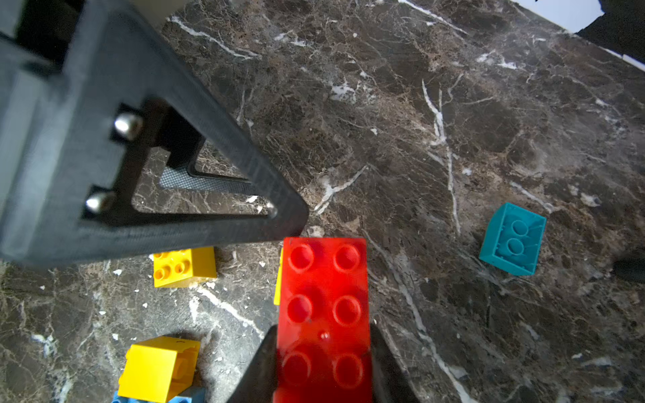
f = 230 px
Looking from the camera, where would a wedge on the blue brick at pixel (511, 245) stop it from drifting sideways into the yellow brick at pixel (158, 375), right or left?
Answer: left
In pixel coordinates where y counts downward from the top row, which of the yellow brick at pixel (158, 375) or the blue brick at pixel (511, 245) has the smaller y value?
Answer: the blue brick
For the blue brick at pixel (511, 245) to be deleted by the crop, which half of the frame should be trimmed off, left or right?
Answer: right
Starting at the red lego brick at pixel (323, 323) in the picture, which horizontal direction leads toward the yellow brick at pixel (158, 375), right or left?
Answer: left
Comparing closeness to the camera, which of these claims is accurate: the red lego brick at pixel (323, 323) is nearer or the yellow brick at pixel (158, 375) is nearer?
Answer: the red lego brick is nearer
